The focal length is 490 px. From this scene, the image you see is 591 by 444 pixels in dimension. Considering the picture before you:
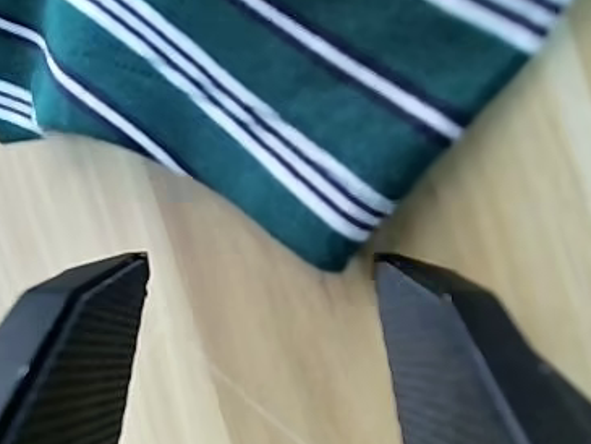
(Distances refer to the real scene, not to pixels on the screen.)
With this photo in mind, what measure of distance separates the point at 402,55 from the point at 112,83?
64 millimetres

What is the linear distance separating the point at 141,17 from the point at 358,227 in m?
0.062

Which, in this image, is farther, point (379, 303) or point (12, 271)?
point (12, 271)

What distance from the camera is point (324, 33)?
0.288ft

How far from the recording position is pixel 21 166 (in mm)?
152

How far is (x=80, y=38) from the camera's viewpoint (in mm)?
106

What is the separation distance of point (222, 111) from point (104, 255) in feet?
0.219

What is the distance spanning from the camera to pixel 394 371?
9.2cm

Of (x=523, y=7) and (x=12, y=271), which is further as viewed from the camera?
(x=12, y=271)

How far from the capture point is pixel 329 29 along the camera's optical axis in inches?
3.44

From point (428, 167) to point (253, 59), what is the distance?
3.9cm

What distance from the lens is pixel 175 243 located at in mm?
125

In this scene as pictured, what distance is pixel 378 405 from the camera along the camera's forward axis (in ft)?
0.354

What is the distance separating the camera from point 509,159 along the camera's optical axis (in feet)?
0.279

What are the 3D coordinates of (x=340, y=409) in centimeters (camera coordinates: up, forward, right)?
(-4.2, 11.2, 1.0)

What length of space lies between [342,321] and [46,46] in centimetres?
9.7

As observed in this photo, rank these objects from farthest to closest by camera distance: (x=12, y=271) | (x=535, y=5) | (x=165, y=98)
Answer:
(x=12, y=271) > (x=165, y=98) > (x=535, y=5)

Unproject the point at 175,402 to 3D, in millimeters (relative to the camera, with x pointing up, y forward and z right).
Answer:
(-52, 140, -35)

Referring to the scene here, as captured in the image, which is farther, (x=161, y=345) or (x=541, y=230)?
(x=161, y=345)

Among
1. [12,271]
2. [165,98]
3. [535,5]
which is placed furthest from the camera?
[12,271]

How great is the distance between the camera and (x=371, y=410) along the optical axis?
109 mm

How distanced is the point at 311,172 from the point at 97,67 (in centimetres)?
5.6

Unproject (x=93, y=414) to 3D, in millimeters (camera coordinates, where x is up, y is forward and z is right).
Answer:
(-29, 72, -30)
